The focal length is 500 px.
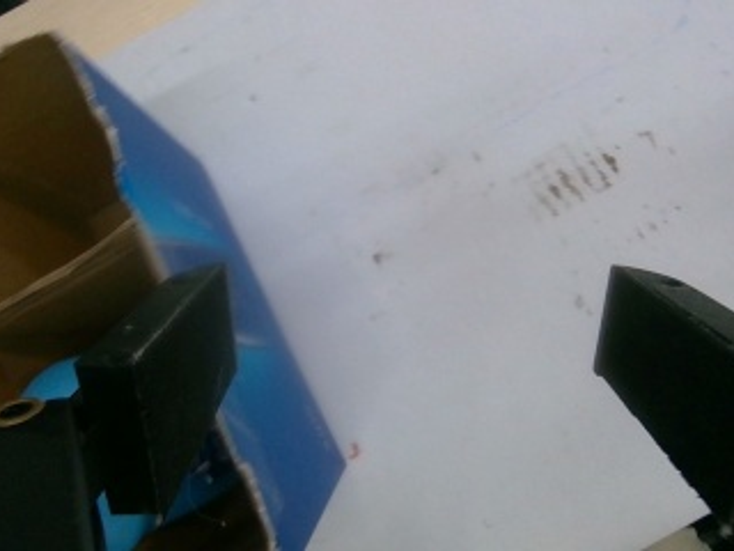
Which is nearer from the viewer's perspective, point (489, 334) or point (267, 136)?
point (489, 334)

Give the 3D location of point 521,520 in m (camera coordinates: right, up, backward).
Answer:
(0.104, -0.164, -0.333)

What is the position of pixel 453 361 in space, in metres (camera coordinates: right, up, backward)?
(0.060, -0.060, -0.347)

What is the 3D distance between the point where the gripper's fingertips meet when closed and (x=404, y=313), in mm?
240

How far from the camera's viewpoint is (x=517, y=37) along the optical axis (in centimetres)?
36.9

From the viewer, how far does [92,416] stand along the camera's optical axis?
6.8cm

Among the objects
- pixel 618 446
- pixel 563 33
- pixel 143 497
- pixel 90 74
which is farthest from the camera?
pixel 563 33

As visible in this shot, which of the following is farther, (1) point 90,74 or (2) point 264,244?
(2) point 264,244

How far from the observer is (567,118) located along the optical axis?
36.0 cm

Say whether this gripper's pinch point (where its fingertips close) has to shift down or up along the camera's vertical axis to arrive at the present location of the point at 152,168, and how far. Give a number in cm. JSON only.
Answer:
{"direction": "up", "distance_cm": 6.1}

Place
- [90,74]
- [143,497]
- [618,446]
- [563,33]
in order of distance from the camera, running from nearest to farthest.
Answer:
[143,497]
[90,74]
[618,446]
[563,33]

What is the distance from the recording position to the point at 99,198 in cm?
35.6

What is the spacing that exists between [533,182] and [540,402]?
155 millimetres

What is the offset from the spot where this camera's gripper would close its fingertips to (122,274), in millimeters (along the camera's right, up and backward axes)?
(-124, 8, -118)

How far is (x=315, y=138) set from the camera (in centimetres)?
37.1

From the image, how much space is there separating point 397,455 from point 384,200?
180mm

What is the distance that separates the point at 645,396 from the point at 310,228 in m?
0.29

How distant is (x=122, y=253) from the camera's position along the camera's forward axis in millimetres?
213

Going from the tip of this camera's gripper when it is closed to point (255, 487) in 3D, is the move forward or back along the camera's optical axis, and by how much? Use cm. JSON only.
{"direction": "forward", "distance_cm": 7.3}

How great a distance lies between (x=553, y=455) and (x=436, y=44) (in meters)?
0.31

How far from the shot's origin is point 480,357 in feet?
1.13

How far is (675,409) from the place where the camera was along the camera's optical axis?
0.268ft

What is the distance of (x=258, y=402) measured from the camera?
23.7 centimetres

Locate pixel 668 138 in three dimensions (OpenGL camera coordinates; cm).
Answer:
(21.5, 9.7, -35.3)

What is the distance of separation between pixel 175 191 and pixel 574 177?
0.27 m

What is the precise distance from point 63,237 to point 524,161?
320 millimetres

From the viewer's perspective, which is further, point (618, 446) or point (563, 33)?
point (563, 33)
